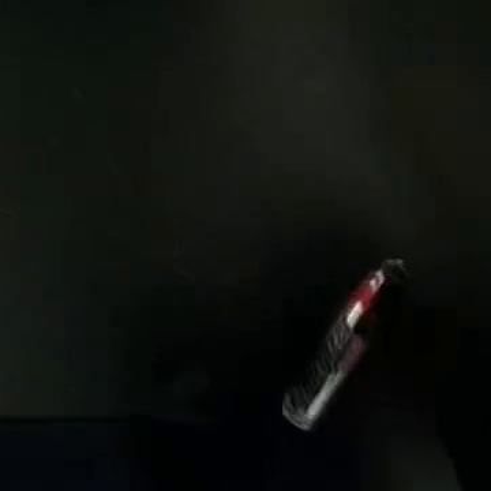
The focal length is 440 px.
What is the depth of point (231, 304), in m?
0.12
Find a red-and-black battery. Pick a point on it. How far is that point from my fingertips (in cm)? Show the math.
Where the fingertips would meet: at (348, 326), depth ≈ 11.0 cm
Red-and-black battery: at (308, 396), depth ≈ 10.9 cm
Forward = object depth − fingertip depth = 10.9 − 11.0 = -0.1 cm
Right of the fingertips ≈ -1.0 cm
Down from the fingertips ≈ 1.7 cm
Total distance = √(forward² + right² + down²) = √((-0.1)² + (-1.0)² + 1.7²) = 2.0 cm
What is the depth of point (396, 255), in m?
0.11
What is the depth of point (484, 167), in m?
0.12
